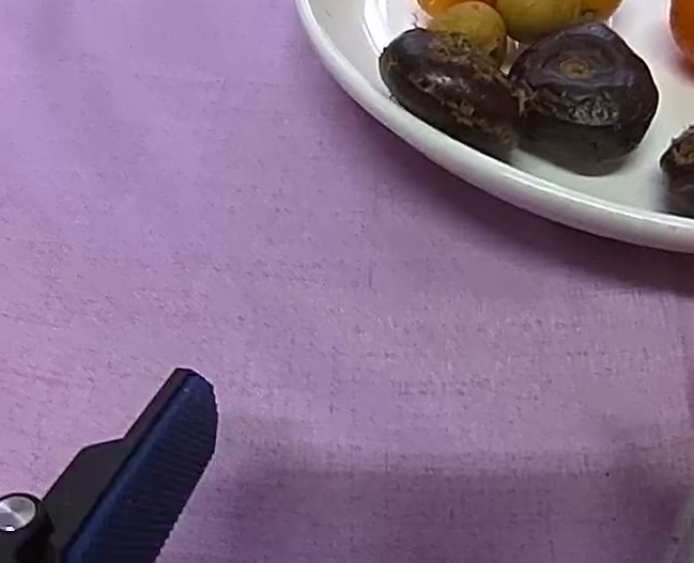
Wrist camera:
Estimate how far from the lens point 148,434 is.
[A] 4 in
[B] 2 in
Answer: [A] 4 in
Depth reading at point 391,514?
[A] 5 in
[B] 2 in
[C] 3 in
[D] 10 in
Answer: [A] 5 in
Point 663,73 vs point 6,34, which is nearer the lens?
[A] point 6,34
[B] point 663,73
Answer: [B] point 663,73
